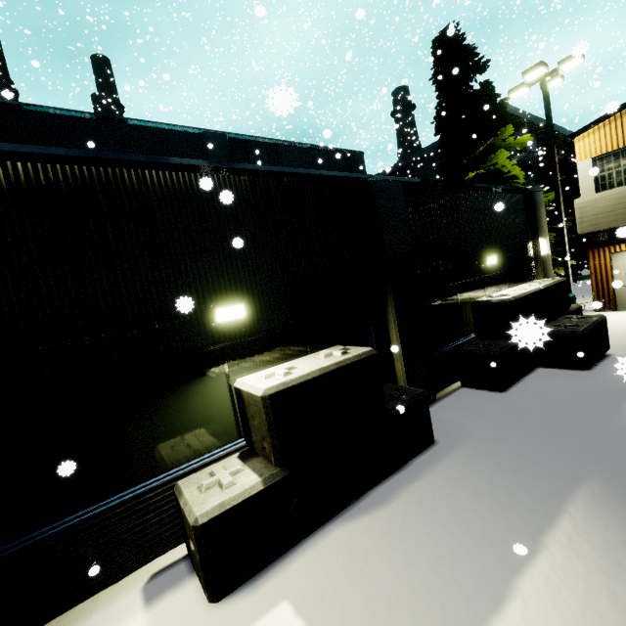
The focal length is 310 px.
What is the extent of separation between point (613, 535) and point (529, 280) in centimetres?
967

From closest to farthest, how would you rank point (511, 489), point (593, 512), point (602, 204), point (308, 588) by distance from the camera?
point (308, 588)
point (593, 512)
point (511, 489)
point (602, 204)

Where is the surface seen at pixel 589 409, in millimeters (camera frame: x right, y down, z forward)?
(4931, 1719, 5586)

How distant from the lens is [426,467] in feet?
15.8

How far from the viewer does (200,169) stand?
14.4ft

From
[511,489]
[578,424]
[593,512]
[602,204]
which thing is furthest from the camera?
[602,204]

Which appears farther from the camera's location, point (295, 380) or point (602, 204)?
point (602, 204)

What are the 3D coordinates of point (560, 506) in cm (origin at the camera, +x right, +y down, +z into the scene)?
(287, 224, 363)

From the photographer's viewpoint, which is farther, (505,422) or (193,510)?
(505,422)

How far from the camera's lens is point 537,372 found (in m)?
7.71

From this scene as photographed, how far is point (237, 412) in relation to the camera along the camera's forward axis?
475 cm

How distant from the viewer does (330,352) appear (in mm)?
4758

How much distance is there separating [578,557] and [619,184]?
51.2 ft

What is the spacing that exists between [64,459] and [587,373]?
9740 millimetres

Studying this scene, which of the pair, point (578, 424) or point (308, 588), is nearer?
point (308, 588)

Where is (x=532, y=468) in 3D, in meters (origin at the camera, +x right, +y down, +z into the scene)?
(3.06, 2.16, 4.36)

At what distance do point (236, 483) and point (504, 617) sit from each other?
108 inches

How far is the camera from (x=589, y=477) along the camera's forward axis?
400 centimetres

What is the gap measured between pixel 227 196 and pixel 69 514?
4087 millimetres

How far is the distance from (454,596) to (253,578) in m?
2.05

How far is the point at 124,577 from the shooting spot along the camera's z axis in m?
3.77

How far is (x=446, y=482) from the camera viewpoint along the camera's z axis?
172 inches

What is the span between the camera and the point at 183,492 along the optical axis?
3.64 metres
